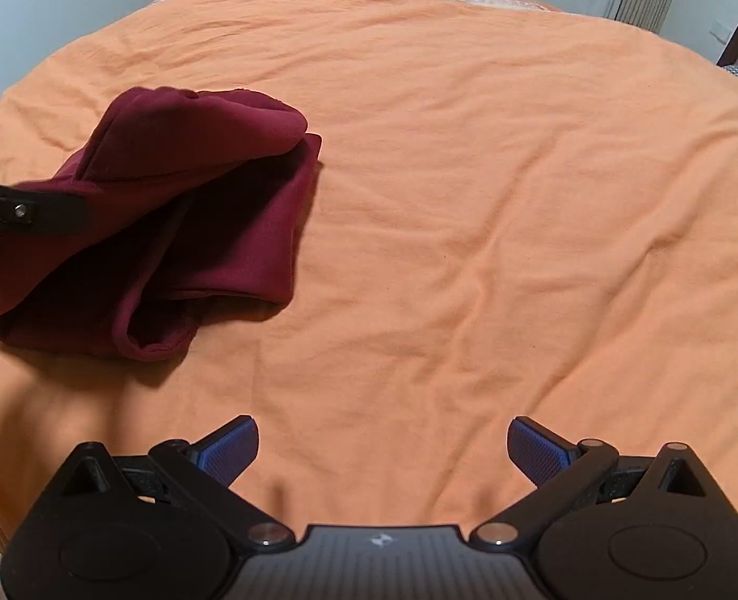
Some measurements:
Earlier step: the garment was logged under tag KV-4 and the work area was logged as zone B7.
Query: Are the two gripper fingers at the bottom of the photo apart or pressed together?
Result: The two gripper fingers are apart.
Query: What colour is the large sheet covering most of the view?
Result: Light orange
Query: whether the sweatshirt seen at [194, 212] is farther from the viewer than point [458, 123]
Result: no
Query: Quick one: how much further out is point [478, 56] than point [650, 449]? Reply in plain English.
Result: Roughly 23.8cm farther from the camera.
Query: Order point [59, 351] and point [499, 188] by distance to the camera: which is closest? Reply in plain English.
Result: It's point [59, 351].
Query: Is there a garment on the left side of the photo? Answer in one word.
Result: Yes
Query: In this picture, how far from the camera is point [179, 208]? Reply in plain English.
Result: About 23.2cm from the camera.
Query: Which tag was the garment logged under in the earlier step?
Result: The garment was logged under tag KV-4.
